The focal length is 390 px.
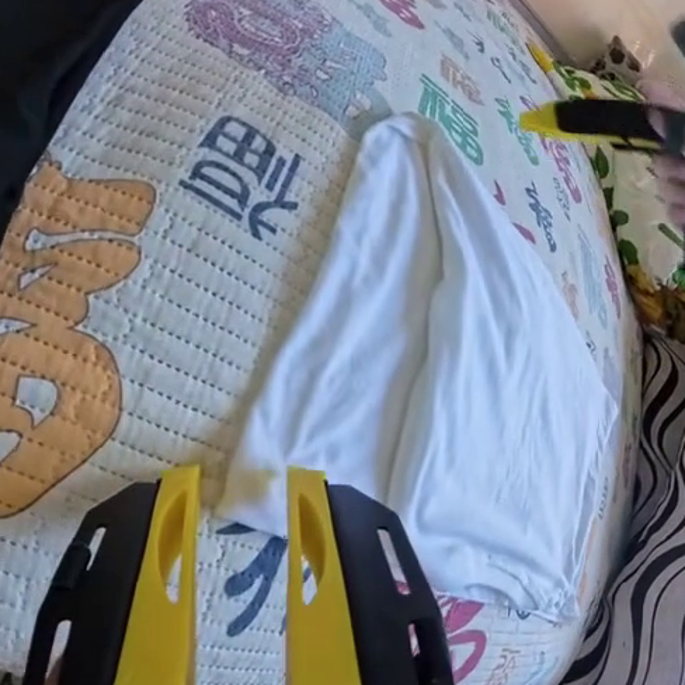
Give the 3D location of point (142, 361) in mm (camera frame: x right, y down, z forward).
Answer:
(-80, 5, 146)

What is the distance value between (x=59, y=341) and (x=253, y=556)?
12.4 cm

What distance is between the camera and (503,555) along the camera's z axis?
284 mm

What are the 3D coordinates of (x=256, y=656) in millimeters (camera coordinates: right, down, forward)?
(-34, 146, 142)

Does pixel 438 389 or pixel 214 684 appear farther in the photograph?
pixel 438 389

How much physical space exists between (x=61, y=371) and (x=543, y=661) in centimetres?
56.5

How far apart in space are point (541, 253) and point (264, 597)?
0.427 meters

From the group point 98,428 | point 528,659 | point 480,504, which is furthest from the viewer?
point 528,659

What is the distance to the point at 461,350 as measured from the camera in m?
0.256

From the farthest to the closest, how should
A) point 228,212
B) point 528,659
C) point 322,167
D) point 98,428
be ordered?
point 528,659 → point 322,167 → point 228,212 → point 98,428

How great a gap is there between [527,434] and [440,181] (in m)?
0.217

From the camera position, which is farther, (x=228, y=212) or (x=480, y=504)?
(x=480, y=504)

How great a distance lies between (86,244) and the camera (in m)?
0.142

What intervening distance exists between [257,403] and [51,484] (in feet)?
0.308

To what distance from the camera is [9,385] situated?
11.0cm

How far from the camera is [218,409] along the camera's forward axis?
0.163m

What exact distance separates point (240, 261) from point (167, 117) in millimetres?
89

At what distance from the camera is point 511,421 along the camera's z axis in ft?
1.025

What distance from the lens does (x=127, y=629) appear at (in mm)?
52

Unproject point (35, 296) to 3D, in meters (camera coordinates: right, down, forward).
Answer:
(-0.116, -0.026, 0.125)

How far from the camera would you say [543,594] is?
0.342 m

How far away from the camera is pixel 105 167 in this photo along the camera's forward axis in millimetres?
156

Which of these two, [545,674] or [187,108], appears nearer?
[187,108]
